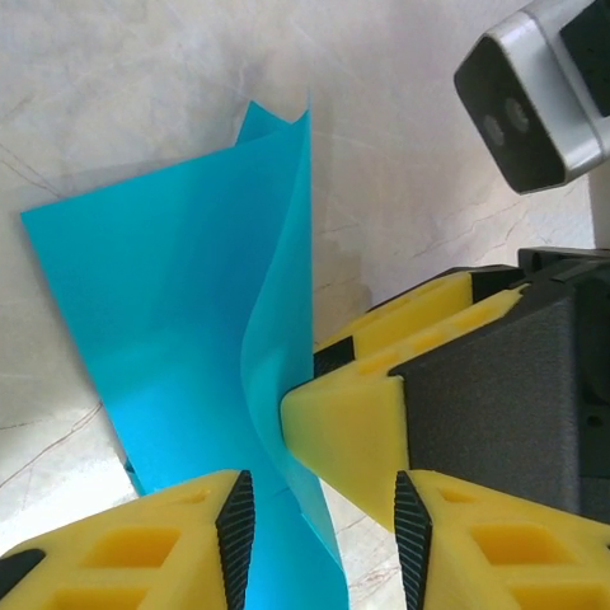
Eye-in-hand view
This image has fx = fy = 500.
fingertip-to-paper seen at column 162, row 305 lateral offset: 38 mm left
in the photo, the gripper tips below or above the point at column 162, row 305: Below
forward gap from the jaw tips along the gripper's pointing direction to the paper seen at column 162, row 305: 40 mm
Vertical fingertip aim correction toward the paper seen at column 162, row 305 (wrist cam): Up
